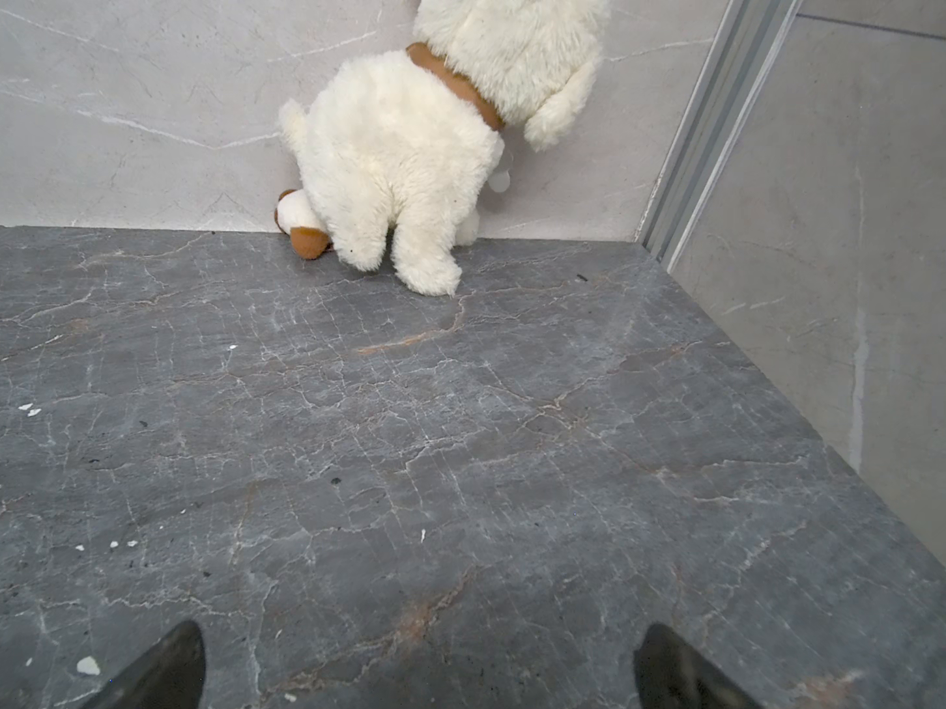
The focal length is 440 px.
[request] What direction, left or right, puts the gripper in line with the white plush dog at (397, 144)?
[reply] left
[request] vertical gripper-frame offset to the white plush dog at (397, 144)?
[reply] up 9.5 cm
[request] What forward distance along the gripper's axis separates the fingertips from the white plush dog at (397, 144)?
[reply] about 26.6 cm
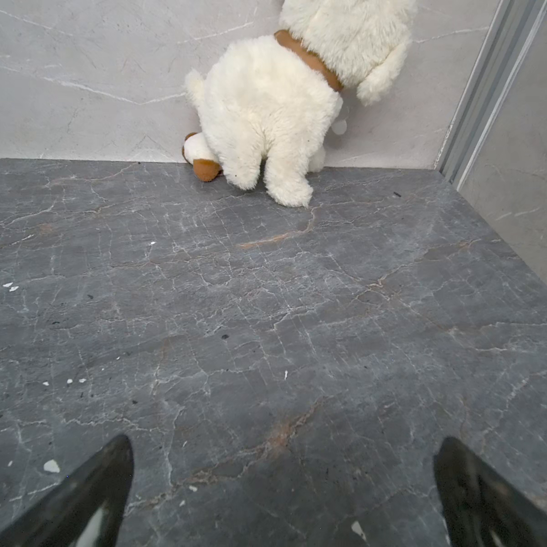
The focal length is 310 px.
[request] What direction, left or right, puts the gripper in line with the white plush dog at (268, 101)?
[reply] left
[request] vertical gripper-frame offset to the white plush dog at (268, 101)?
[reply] up 9.5 cm
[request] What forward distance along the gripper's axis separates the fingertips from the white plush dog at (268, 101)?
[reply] about 26.6 cm
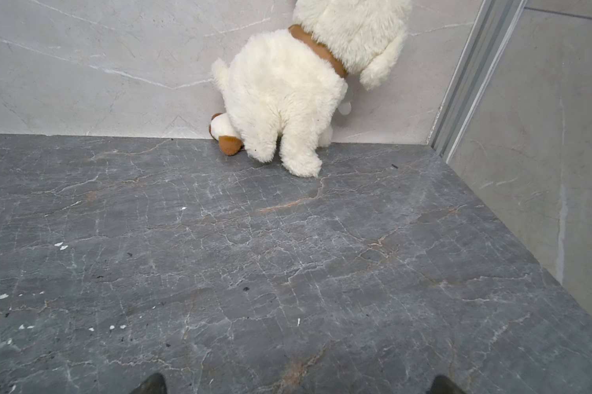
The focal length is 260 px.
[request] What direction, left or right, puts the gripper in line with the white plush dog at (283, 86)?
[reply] left
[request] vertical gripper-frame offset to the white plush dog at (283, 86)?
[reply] up 9.5 cm
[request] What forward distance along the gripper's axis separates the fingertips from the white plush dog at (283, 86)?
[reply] about 26.6 cm
